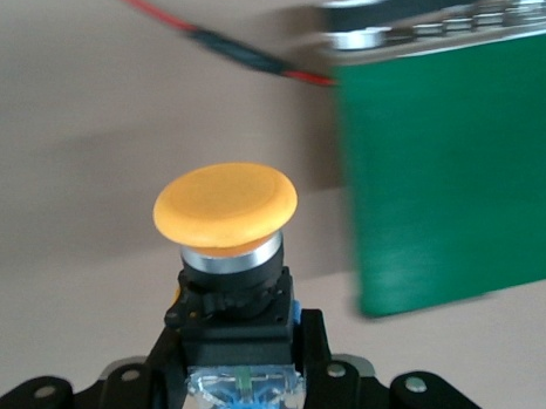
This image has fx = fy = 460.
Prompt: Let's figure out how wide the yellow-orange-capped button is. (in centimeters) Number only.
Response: 3.9

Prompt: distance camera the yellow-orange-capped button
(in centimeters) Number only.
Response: 12.3

